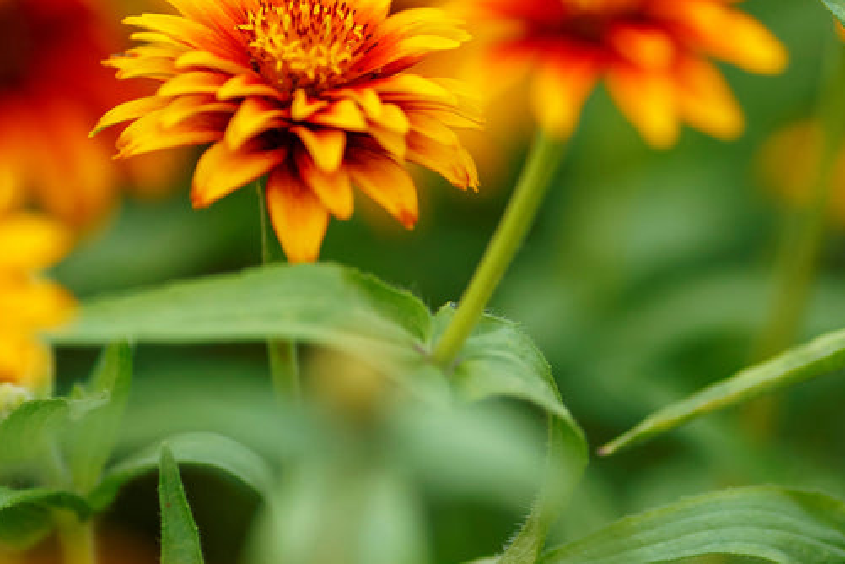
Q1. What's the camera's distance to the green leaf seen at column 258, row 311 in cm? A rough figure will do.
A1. The green leaf seen at column 258, row 311 is at a depth of 27cm.

